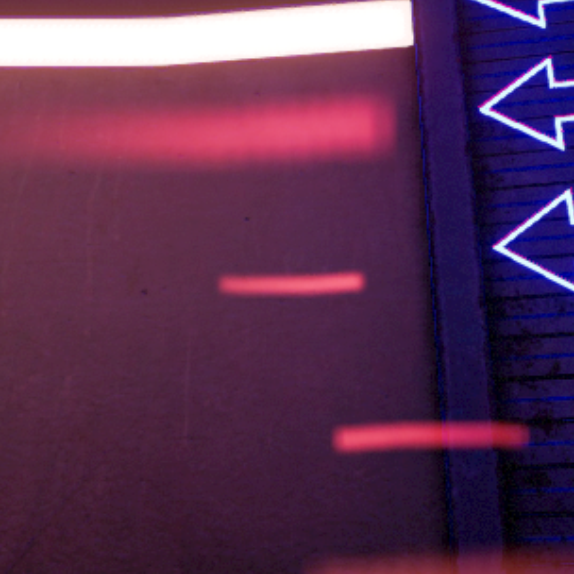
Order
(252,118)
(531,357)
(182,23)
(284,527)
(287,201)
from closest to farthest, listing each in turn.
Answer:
(531,357)
(284,527)
(287,201)
(252,118)
(182,23)

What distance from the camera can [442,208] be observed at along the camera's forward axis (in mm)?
5215

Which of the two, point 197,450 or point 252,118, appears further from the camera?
point 252,118

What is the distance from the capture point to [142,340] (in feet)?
20.0

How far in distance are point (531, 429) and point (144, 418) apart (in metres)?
3.50

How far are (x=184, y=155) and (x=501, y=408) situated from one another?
14.1 ft

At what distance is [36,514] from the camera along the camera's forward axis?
5.53 metres

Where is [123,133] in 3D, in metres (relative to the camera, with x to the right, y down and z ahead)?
(-1.74, -1.64, 7.12)

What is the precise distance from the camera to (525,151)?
5.51 meters

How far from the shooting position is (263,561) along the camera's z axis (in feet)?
16.6

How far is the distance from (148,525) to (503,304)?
3.68m

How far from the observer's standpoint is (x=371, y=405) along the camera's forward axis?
5432 millimetres

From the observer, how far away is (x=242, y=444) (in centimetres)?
550

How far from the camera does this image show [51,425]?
5.85m

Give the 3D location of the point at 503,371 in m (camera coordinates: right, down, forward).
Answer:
(1.79, 0.70, 4.75)

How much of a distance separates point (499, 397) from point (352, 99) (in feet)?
12.2

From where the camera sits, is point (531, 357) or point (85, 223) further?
point (85, 223)

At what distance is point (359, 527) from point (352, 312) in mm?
2003

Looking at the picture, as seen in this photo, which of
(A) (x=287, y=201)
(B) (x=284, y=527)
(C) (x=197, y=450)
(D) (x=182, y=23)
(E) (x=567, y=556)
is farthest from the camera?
(D) (x=182, y=23)

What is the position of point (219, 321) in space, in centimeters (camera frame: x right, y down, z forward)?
(-62, 38, 603)

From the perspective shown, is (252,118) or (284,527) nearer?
(284,527)

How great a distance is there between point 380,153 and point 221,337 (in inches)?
100

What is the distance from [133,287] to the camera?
6.35 meters
